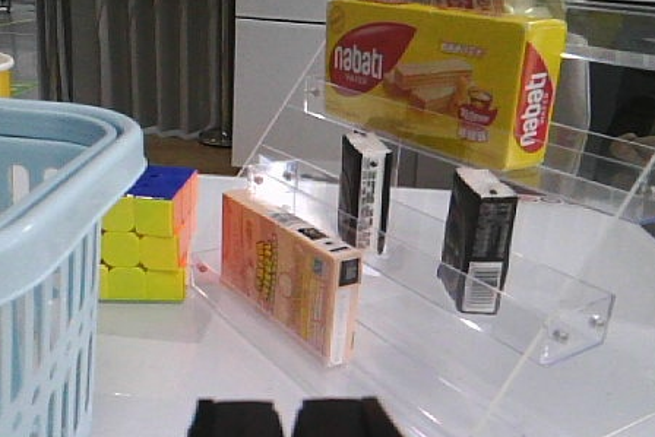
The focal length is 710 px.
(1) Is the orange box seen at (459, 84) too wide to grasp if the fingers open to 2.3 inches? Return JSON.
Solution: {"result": true}
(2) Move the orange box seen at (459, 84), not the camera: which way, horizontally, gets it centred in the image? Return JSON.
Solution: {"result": "left"}
